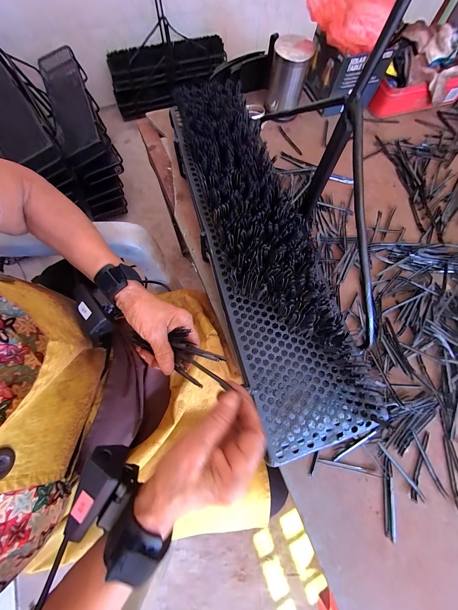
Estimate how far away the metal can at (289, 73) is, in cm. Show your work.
Edge pixels: (296, 34), (284, 110)
Real span ≈ 17.2 cm
Span in the image = √((296 - 284)² + (110 - 34)²) = 77 px
Focal length ≈ 220 px
Distance from the camera = focal length × real span / span in the image = 220 × 17.2 / 77 = 49.1 cm
